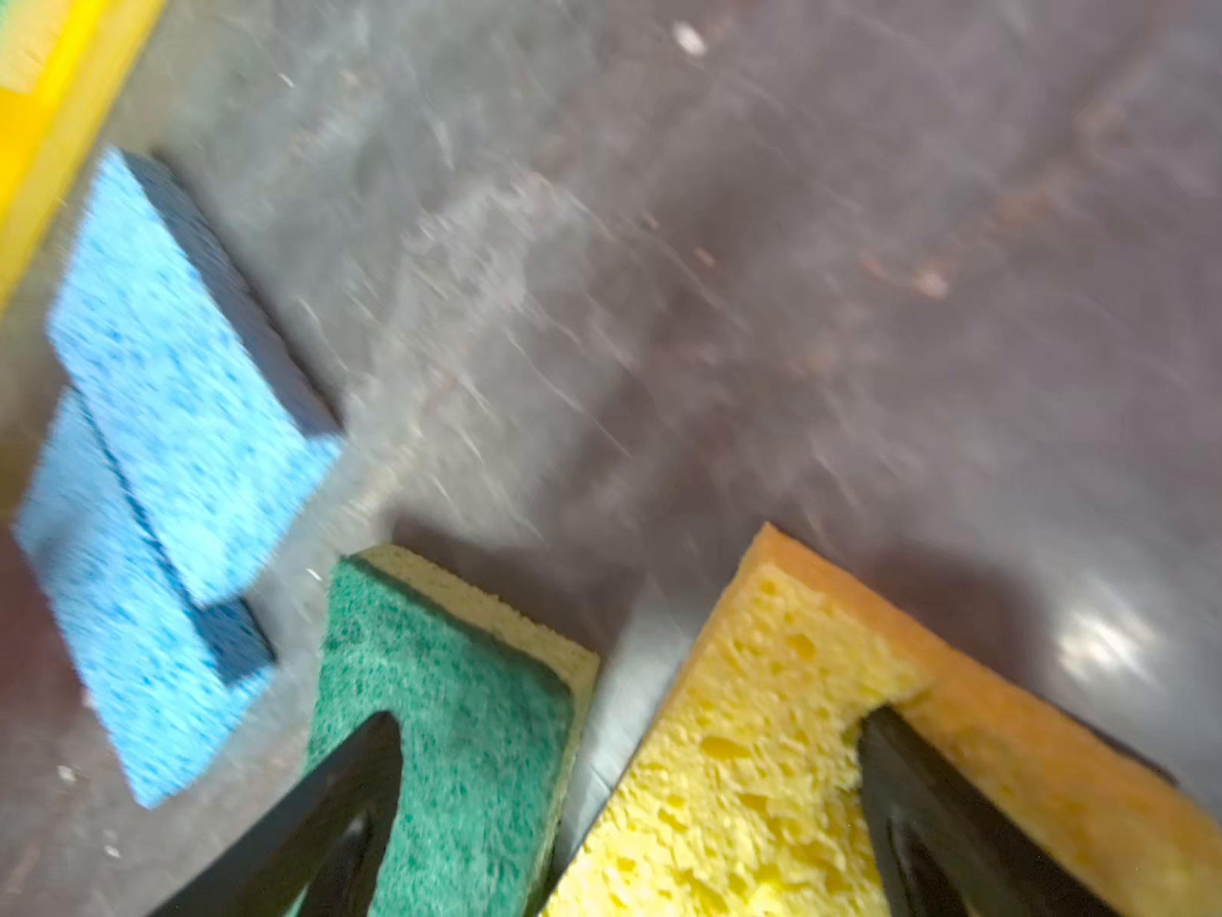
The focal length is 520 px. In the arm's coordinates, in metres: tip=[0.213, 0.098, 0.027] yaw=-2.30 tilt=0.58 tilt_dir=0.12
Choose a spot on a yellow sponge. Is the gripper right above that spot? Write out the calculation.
Yellow sponge: at (754, 731)
Going straight down, the gripper lands at: (654, 685)
Gap right in the image ≈ 0.024 m
Gap up in the image ≈ 0.005 m (measured in the arm's xy plane; from this camera angle, the point appears below the landing spot)
Image right, in the arm's axes = (cos(yaw), sin(yaw)) = (cos(-2.30), sin(-2.30)) = (-0.666, -0.746)
Image up, in the arm's axes = (-sin(yaw), cos(yaw)) = (0.746, -0.666)
Move = gap right * image right + gap up * image up = 0.024 * (-0.666, -0.746) + 0.005 * (0.746, -0.666) = (-0.012, -0.021) m
New position = tip + move = (0.213, 0.098) + (-0.012, -0.021) = (0.201, 0.077) m
Length of the move = sqrt((-0.012)^2 + (-0.021)^2) = 0.024 m
Lined up (within 0.02 m)? 0.024 >= 0.02, so no
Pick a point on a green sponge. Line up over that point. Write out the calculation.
Green sponge: at (453, 716)
Going straight down, the gripper lands at: (654, 685)
Gap right in the image ≈ -0.039 m
Gap up in the image ≈ -0.006 m
Image right, in the arm's axes = (cos(yaw), sin(yaw)) = (cos(-2.30), sin(-2.30)) = (-0.666, -0.746)
Image up, in the arm's axes = (-sin(yaw), cos(yaw)) = (0.746, -0.666)
Move = gap right * image right + gap up * image up = -0.039 * (-0.666, -0.746) + (-0.006) * (0.746, -0.666) = (0.021, 0.033) m
New position = tip + move = (0.213, 0.098) + (0.021, 0.033) = (0.234, 0.131) m
Length of the move = sqrt(0.021^2 + 0.033^2) = 0.039 m
Lined up already (within 0.02 m)? 0.039 >= 0.02, so no
